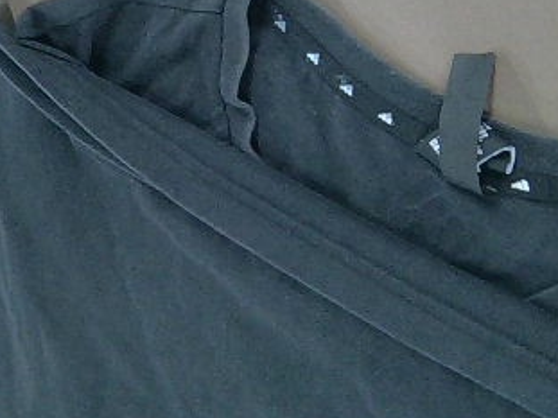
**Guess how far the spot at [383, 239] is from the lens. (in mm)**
about 340 millimeters

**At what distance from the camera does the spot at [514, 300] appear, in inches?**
about 13 inches

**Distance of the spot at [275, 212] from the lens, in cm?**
about 36 centimeters

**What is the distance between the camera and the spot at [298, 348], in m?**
about 0.38 meters

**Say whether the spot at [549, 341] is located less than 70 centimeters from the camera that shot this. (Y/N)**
Y

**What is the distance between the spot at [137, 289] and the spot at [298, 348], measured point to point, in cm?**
about 10 centimeters

